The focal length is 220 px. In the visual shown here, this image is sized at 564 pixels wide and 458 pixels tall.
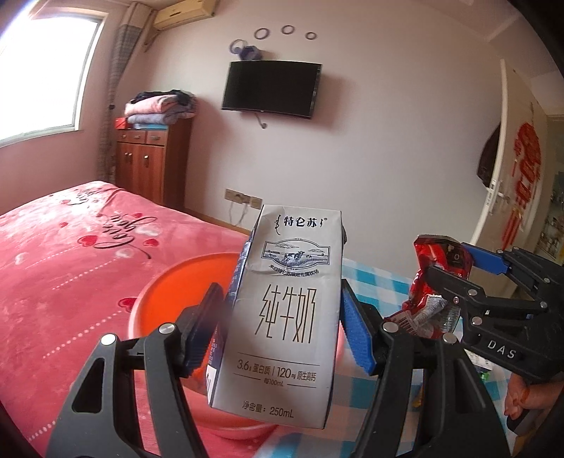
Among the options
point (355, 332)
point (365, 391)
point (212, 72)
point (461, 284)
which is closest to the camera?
point (355, 332)

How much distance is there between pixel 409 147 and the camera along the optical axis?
1196mm

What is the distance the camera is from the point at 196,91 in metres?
1.559

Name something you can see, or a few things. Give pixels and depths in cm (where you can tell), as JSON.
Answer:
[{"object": "bright window", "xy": [42, 74]}, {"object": "pink bed", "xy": [71, 247]}, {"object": "milk carton", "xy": [286, 310], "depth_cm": 9.9}, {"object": "wooden cabinet", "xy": [152, 160], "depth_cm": 159.2}, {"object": "dark TV", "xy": [271, 89], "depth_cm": 129.5}]

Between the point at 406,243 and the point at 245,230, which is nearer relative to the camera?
the point at 406,243

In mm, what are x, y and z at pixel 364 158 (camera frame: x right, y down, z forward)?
(583, -490, 1338)

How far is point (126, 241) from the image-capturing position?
603 mm

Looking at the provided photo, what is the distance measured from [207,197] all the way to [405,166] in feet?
5.367

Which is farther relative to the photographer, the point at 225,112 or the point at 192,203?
the point at 192,203

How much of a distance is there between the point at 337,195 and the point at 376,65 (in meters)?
1.026

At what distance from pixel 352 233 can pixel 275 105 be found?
3.554 ft

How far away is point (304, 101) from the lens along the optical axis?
125.6cm

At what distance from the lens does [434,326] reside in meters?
0.119

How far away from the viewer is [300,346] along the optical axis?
87 mm

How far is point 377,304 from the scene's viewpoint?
0.432 metres

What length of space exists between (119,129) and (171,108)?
86.9cm

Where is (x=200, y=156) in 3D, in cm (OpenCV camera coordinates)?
(-70.4, -65.5, 176.9)

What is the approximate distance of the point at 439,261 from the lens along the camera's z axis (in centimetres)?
13.2
